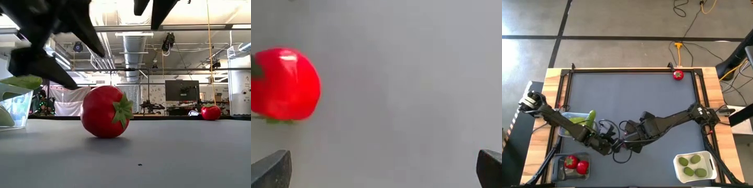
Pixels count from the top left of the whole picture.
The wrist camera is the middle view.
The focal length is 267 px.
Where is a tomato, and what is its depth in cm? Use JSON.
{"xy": [280, 84], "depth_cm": 20.7}
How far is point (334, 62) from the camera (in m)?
0.280
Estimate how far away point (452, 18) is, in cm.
30.3
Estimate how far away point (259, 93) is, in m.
0.208
